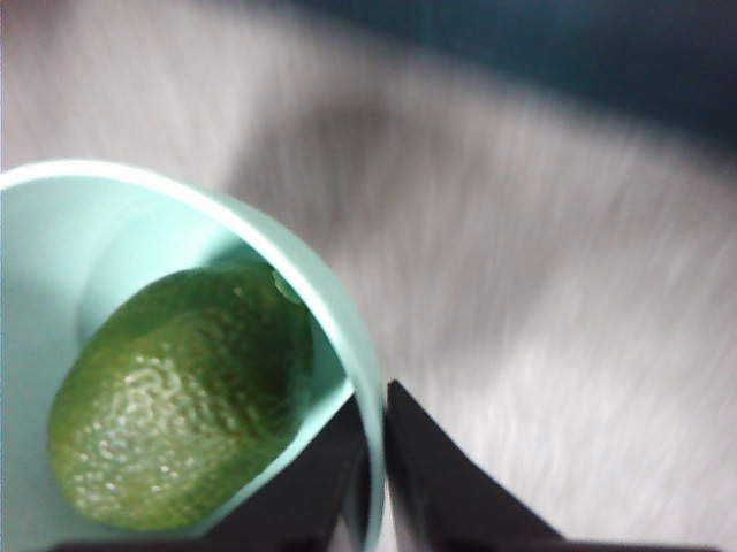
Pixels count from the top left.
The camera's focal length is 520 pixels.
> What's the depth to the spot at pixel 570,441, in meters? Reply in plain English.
Estimated at 0.170 m.
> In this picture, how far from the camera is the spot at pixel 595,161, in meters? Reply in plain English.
Maybe 0.153 m.
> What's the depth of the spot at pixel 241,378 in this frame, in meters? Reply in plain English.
It's roughly 0.121 m from the lens.
